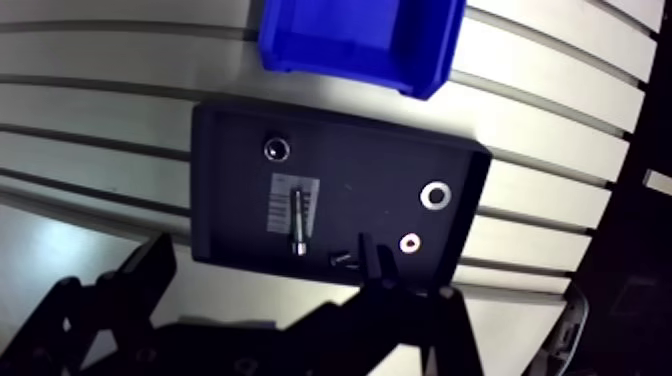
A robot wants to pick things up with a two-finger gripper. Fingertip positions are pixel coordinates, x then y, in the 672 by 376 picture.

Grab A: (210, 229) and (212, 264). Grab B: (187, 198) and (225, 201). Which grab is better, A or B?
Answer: B

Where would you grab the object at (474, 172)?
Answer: [[276, 92], [278, 127]]

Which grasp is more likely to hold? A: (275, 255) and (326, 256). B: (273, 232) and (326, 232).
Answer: B

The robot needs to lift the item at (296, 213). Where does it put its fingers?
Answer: [[277, 224], [320, 223]]

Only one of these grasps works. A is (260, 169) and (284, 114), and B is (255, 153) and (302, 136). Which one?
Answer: B

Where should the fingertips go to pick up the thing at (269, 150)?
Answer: [[254, 134], [303, 158]]

